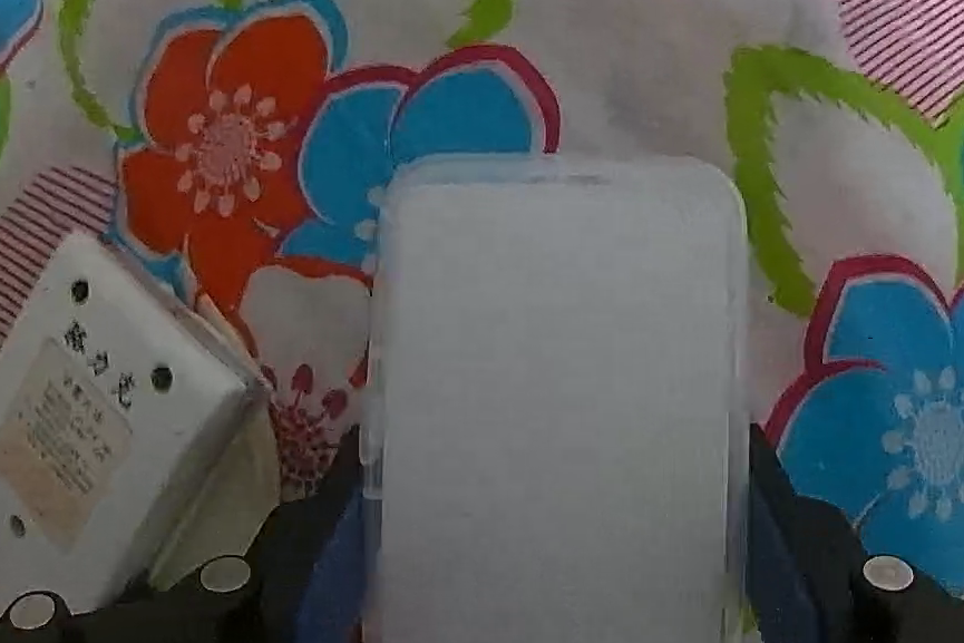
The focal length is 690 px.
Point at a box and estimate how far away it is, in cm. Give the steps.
Position in the image: (554, 429)
Opposite edges: (365, 427), (748, 432)
Size in the image = sqrt((748 - 365)^2 + (432 - 427)^2) = 383 px
Physical size: about 5.7 cm
Depth = focal length * physical size / size in the image = 690 * 5.7 / 383 = 10.3 cm
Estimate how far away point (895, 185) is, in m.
0.135
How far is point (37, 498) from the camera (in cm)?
8.8
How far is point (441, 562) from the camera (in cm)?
9.2
